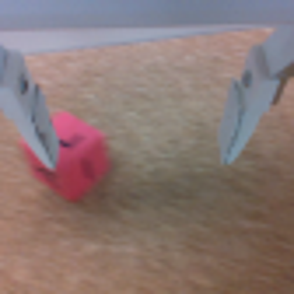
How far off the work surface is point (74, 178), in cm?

Its height is 2.2 cm.

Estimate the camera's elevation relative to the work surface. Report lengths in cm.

It's 20.0 cm up.

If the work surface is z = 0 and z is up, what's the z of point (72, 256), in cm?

It's 0.0 cm up.

